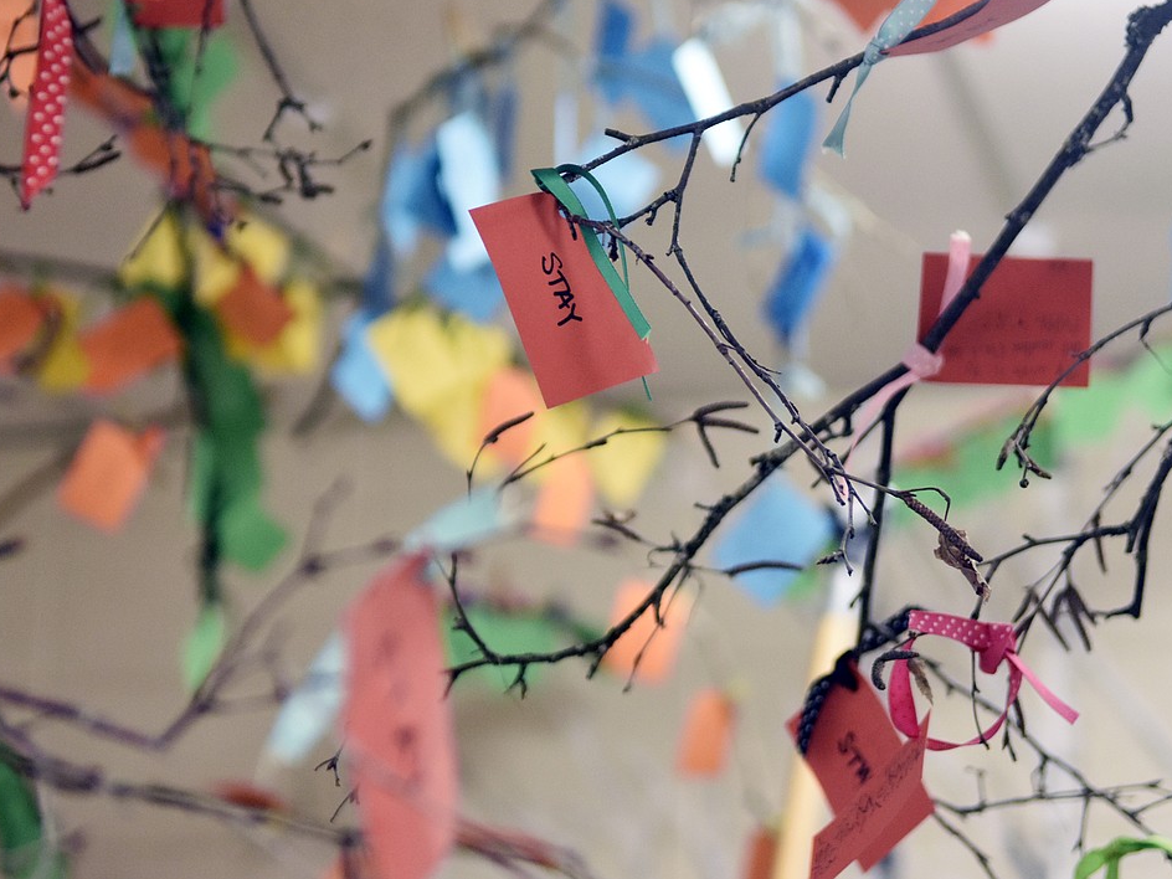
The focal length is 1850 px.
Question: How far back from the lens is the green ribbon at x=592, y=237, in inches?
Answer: About 28.2 in.

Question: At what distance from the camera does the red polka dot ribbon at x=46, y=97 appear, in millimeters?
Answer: 777 mm or so.

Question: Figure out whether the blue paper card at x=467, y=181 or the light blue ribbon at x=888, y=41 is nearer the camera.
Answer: The light blue ribbon is closer to the camera.

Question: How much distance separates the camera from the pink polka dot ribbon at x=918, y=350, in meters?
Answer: Maybe 0.798 m.

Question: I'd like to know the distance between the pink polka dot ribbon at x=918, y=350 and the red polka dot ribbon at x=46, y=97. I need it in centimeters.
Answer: Around 38.5 cm, point to point.

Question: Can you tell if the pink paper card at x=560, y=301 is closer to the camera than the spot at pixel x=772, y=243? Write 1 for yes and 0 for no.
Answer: 1

